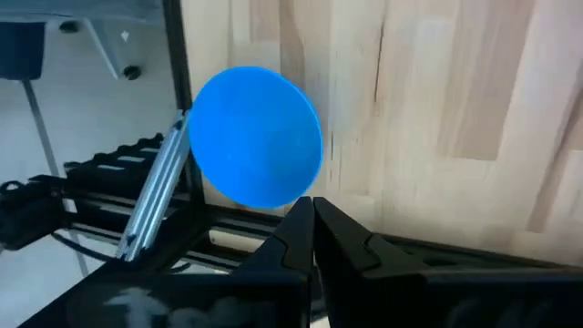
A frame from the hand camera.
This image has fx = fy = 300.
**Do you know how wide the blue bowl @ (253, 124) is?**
about 0.121 metres

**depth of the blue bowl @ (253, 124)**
about 0.270 metres

